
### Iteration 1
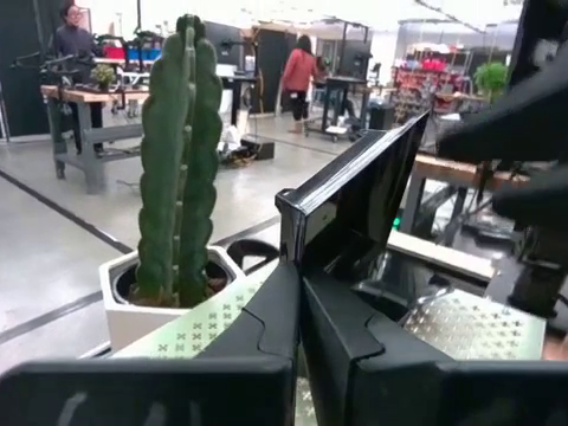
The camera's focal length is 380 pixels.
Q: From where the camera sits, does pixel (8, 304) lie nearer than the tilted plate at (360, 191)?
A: No.

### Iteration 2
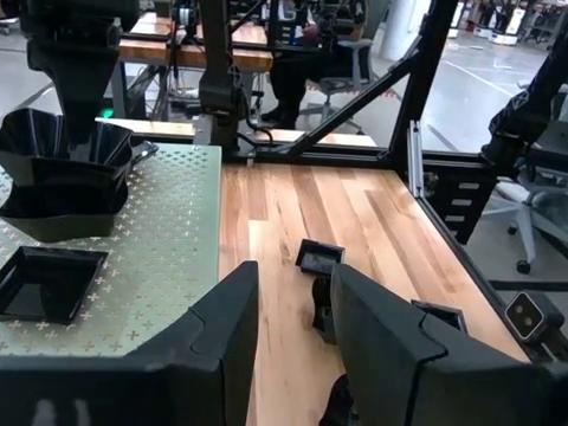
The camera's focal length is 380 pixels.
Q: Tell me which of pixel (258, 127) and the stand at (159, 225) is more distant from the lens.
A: It would be pixel (258, 127).
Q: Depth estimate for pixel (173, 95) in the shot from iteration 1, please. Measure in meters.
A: I'd estimate 0.31 metres.
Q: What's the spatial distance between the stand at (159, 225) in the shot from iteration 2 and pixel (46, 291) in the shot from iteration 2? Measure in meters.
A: They're about 0.11 metres apart.
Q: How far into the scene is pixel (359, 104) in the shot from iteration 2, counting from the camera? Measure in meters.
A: I'd estimate 0.71 metres.
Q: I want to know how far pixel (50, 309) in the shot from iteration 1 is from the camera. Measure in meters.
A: About 1.77 metres.
